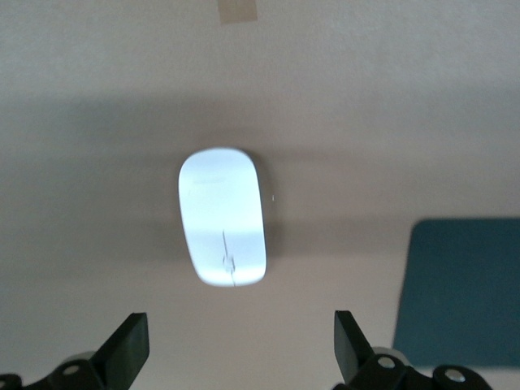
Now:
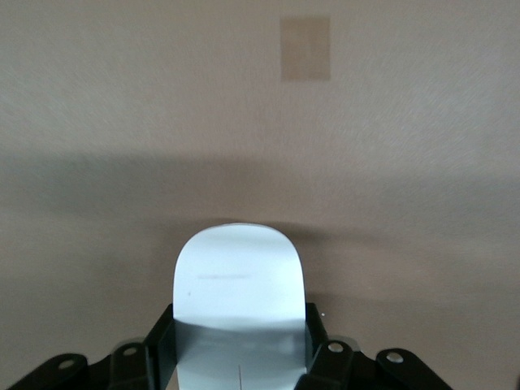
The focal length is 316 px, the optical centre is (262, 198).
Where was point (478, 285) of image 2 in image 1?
[380, 167]
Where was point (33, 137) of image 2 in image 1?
[43, 88]
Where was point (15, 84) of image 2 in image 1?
[18, 46]
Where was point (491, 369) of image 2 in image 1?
[392, 223]
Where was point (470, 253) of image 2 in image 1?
[374, 144]
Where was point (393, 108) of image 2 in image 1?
[308, 38]
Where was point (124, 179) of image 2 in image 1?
[116, 113]
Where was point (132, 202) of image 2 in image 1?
[126, 130]
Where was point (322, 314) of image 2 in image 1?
[273, 197]
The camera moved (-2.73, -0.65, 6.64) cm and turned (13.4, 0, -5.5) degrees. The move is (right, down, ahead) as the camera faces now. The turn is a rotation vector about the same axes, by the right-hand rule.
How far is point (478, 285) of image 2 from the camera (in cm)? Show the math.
Same point in image 1: (380, 167)
Lens distortion: small
Corrected for the turn = (380, 167) rotated by (-13.4, 0, 5.5) degrees = (380, 253)
Disparity in x = 380 − 478 = -98 px
Pixels from centre = 380 − 262 = 118 px
Depth = (focal length × move right − pixels from centre × move ahead) / disparity = (316 × (-2.73) − 118 × 6.64) / (-98) = (-862.68 − 783.52) / (-98) = -1646.2 / (-98) = 16.8 cm
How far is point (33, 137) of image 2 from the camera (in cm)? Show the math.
Same point in image 1: (43, 88)
Lens distortion: small
Corrected for the turn = (43, 88) rotated by (-13.4, 0, 5.5) degrees = (63, 147)
Disparity in x = 63 − 33 = 30 px
Pixels from centre = 63 − 262 = -199 px
Depth = (focal length × move right − pixels from centre × move ahead) / disparity = (316 × (-2.73) − (-199) × 6.64) / 30 = (-862.68 − (-1321.36)) / 30 = 458.68 / 30 = 15.3 cm
